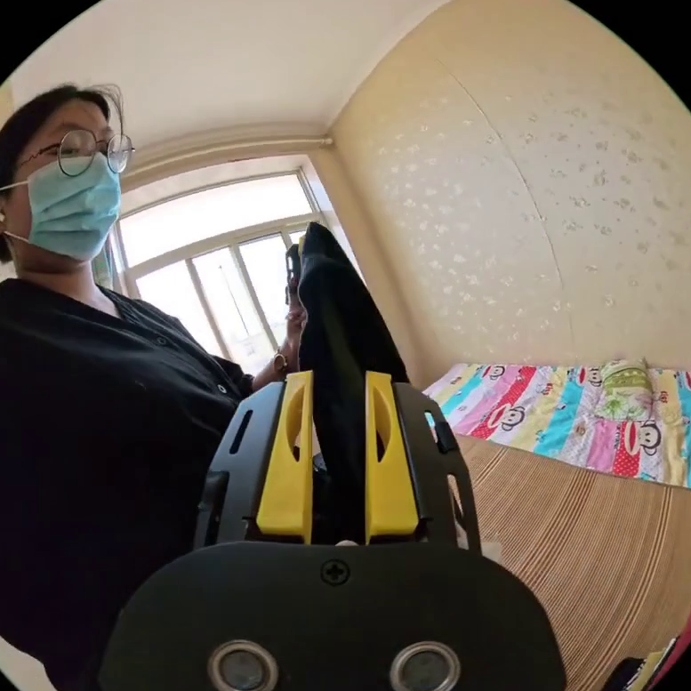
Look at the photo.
Prompt: Looking at this photo, what's the depth of point <453, 366>? Use a full sentence.
Response: The estimated depth of point <453, 366> from the camera is 212cm.

Prompt: I want to know how far point <442, 586> is from the camera. Use a full sentence.
Response: The distance between the lens and point <442, 586> is 3cm.

Prompt: Tell me the distance between the camera and point <175, 289>. Use a full sentence.
Response: Relative to the camera, point <175, 289> sits at a depth of 177cm.

Prompt: How far back from the lens is point <425, 582>? Use a full sentence.
Response: The camera sees point <425, 582> at a depth of 4cm.

